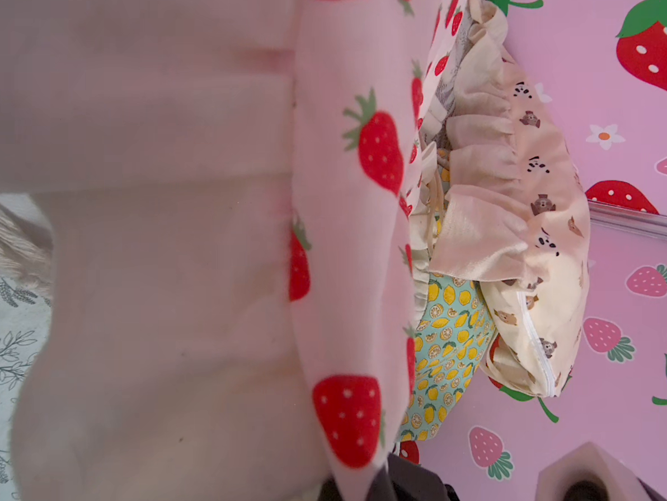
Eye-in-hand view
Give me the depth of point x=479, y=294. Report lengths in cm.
50.1 cm

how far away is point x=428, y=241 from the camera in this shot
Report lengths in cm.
41.5 cm

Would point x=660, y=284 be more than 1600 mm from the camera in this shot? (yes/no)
no

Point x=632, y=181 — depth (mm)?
685 mm

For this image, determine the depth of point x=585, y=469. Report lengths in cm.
13.3 cm

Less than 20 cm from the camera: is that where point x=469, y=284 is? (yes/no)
no

